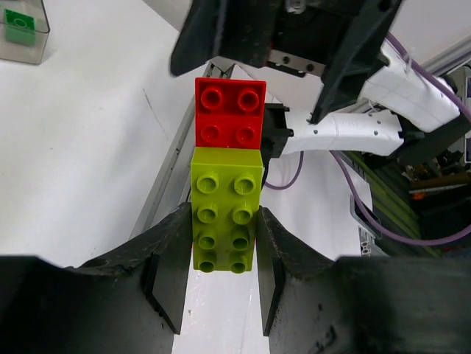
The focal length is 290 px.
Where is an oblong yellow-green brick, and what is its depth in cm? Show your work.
Position in the image: (224, 210)
Opposite edges: (222, 270), (228, 149)
Span in the image = sqrt((228 - 222)^2 + (270 - 149)^2) = 121 px
Physical span: about 6.1 cm
Depth = focal length * physical span / span in the image = 290 * 6.1 / 121 = 14.6 cm
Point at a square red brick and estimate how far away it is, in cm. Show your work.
Position in the image: (229, 113)
Opposite edges: (195, 111), (263, 116)
Span in the image = sqrt((263 - 195)^2 + (116 - 111)^2) = 68 px
Physical span: about 3.2 cm
Depth = focal length * physical span / span in the image = 290 * 3.2 / 68 = 13.6 cm
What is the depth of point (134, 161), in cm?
42.9
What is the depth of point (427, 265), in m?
0.034
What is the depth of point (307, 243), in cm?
62.9
